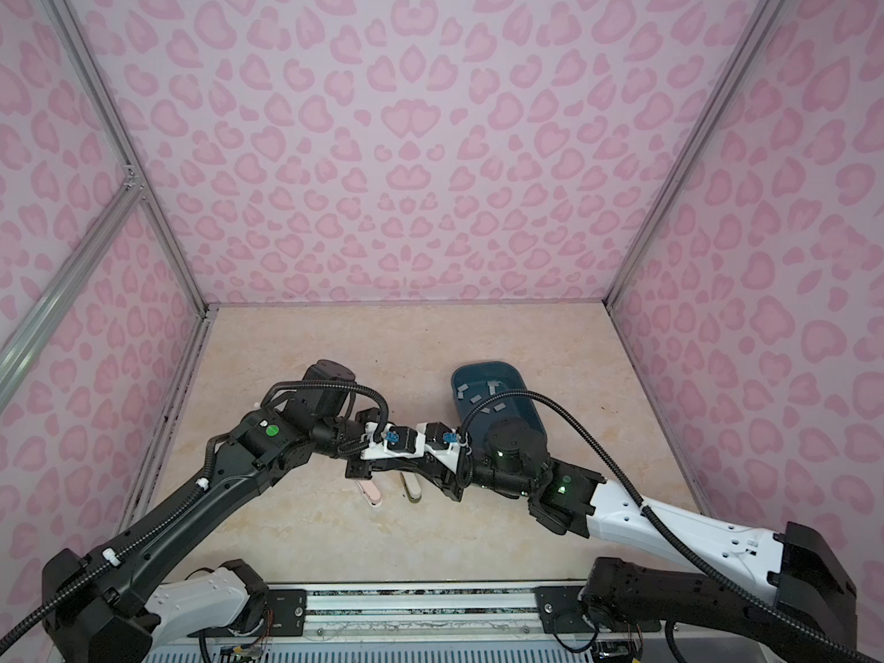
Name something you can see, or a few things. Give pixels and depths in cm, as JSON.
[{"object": "aluminium base rail", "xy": [567, 613], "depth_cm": 74.4}]
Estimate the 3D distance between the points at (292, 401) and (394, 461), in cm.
17.4
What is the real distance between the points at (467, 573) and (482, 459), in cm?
30.3
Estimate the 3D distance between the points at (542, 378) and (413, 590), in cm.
57.3
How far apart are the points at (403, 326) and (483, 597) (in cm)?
66.0
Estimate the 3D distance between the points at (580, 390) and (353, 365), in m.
0.561
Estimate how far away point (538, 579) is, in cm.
79.2
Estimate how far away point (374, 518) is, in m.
0.856
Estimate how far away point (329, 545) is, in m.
0.829
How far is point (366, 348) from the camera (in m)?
1.136
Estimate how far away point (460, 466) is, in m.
0.592
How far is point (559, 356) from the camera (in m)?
1.113
